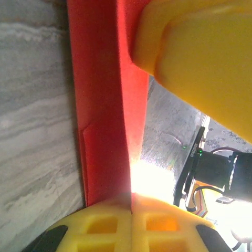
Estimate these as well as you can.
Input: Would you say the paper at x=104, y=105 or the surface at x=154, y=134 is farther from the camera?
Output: surface at x=154, y=134
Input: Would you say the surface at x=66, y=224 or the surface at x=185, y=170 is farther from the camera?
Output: surface at x=185, y=170
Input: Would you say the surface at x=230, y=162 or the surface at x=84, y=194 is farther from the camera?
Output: surface at x=230, y=162
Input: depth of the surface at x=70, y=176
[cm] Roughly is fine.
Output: 7
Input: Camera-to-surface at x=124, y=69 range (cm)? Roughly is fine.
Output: 6
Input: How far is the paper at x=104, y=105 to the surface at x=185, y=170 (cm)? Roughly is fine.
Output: 34
